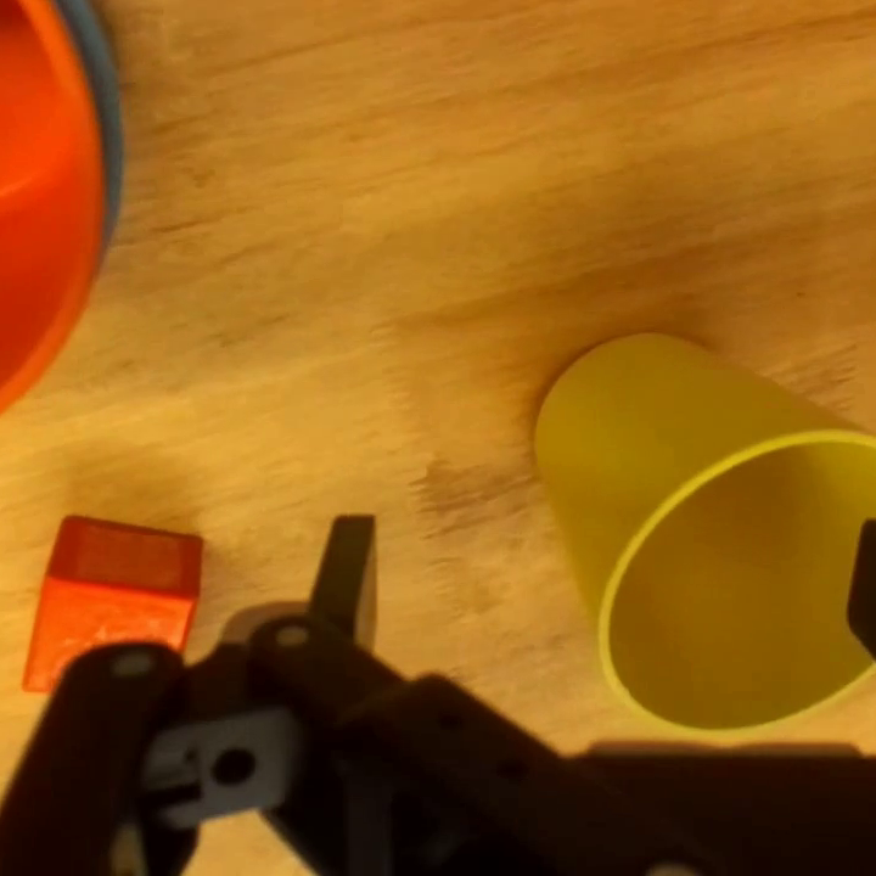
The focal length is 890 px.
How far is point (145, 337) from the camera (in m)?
0.219
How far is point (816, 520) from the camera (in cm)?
21.4
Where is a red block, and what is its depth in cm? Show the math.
Pixel: (112, 602)
Endpoints: (38, 601), (189, 627)
Span in the image = √((189 − 38)² + (627 − 601)²) = 153 px
Real span ≈ 3.6 cm
Distance from the camera = focal length × real span / span in the image = 890 × 3.6 / 153 = 20.9 cm
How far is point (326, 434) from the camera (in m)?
0.241
